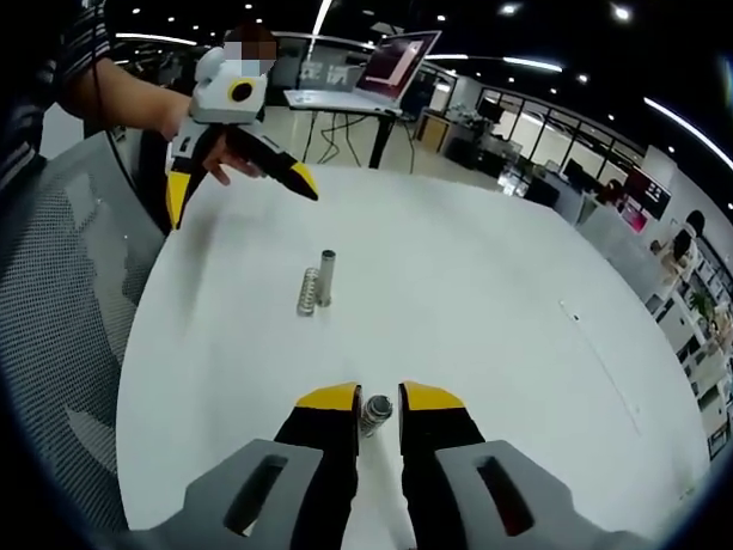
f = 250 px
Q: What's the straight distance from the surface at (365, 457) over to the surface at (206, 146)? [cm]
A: 30
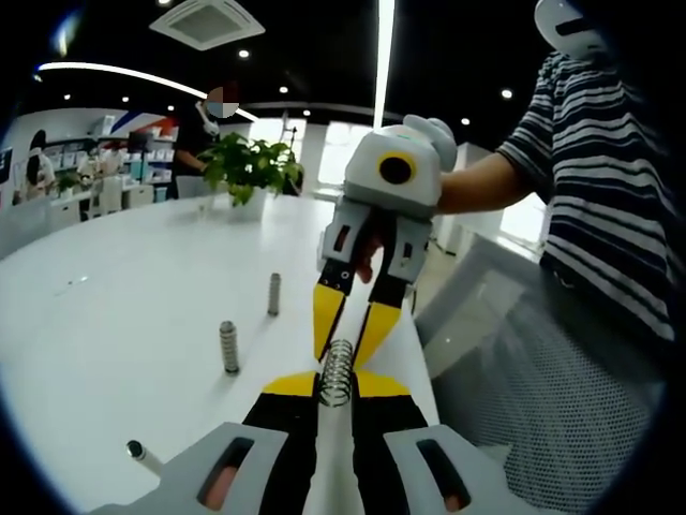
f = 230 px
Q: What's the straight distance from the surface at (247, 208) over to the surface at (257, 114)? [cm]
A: 507
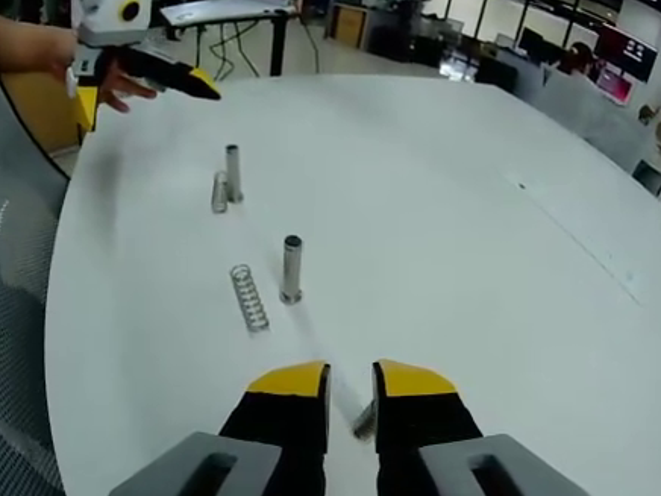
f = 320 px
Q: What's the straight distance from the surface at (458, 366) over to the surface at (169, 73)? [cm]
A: 37
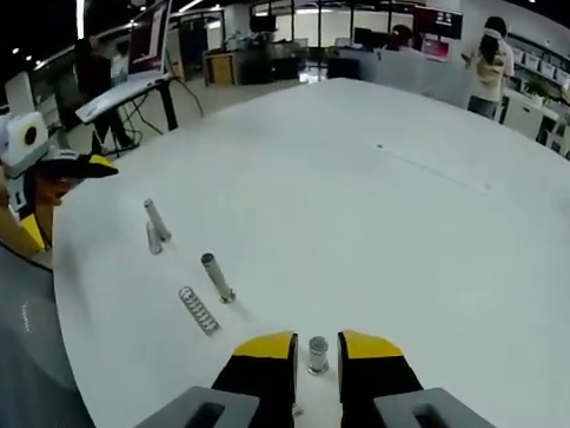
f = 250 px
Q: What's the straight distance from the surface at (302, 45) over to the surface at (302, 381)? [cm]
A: 612
